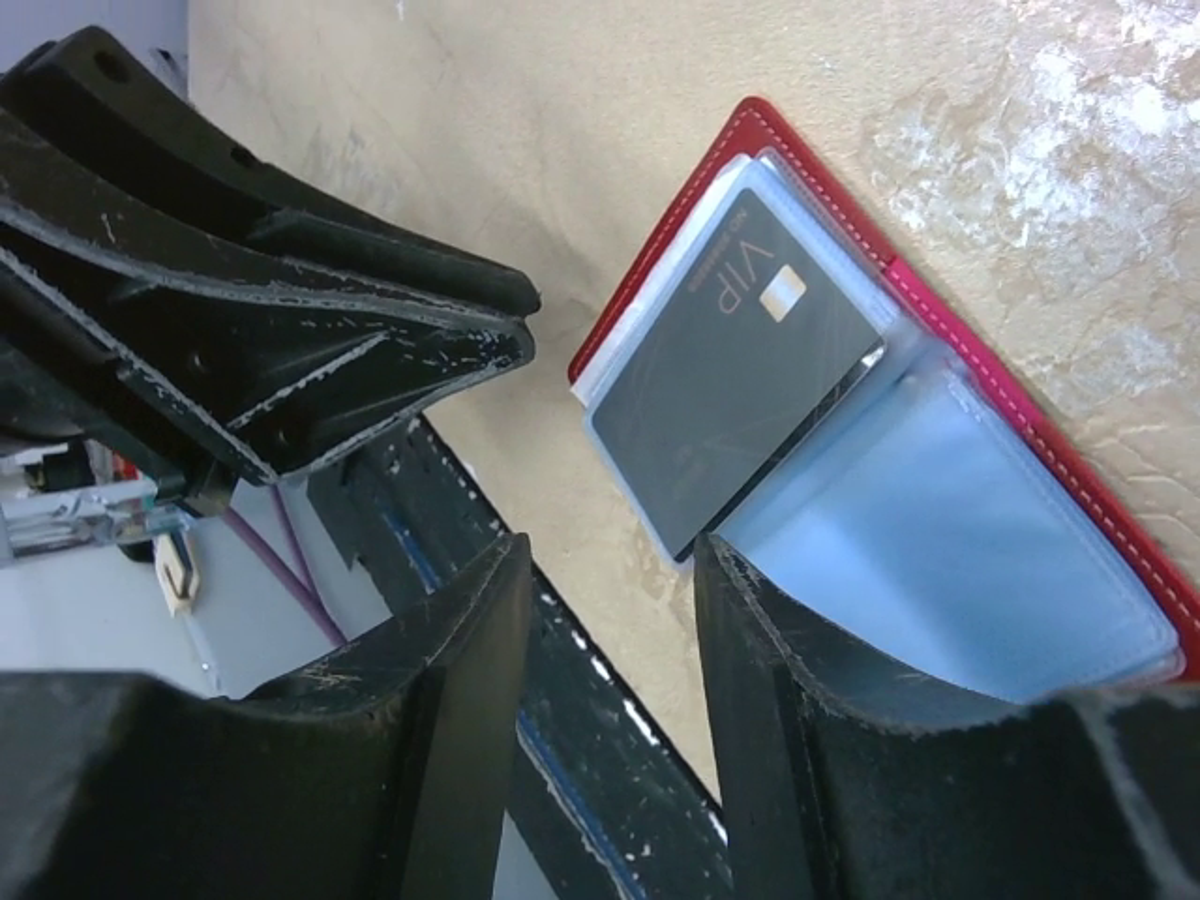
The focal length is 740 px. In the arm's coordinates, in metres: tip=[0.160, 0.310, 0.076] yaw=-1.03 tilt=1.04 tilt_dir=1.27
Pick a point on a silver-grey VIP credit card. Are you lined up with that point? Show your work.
Silver-grey VIP credit card: pixel (756, 345)
Where the gripper would land if it went straight down: (760, 510)
Offset right in the picture: about -0.001 m
Offset up in the picture: about 0.040 m
Picture right, in the arm's axes = (cos(yaw), sin(yaw)) = (cos(-1.03), sin(-1.03)) = (0.515, -0.857)
Picture up, in the arm's axes = (-sin(yaw), cos(yaw)) = (0.857, 0.515)
Move = offset right * picture right + offset up * picture up = -0.001 * (0.515, -0.857) + 0.040 * (0.857, 0.515) = (0.034, 0.021) m
Target = tip + move = (0.160, 0.310) + (0.034, 0.021) = (0.194, 0.331) m
Length of the move = sqrt(0.034^2 + 0.021^2) = 0.040 m
Lined up (within 0.02 m)? 0.040 >= 0.02, so no
